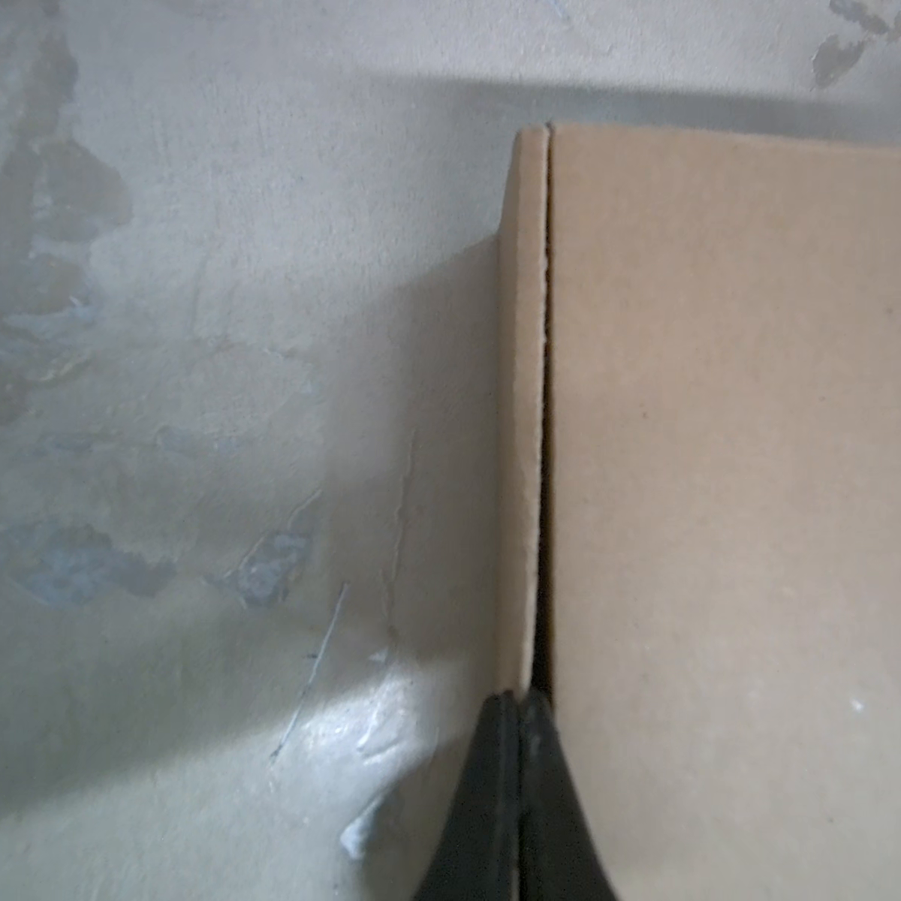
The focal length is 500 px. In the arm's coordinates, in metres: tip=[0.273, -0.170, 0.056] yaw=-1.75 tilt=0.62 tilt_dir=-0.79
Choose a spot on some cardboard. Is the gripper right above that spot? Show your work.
Cardboard: pixel (866, 402)
Where the gripper would land: (446, 643)
Gap right in the image ≈ 0.072 m
Gap up in the image ≈ 0.057 m
Image right, in the arm's axes = (cos(yaw), sin(yaw)) = (cos(-1.75), sin(-1.75)) = (-0.178, -0.984)
Image up, in the arm's axes = (-sin(yaw), cos(yaw)) = (0.984, -0.178)
Move = gap right × image right + gap up × image up = 0.072 × (-0.178, -0.984) + 0.057 × (0.984, -0.178) = (0.043, -0.081) m
Goal = tip + move = (0.273, -0.170) + (0.043, -0.081) = (0.316, -0.251) m
Distance to move = √(0.043² + (-0.081)²) = 0.092 m
Lined up (within 0.02 m)? 0.092 ≥ 0.02, so no
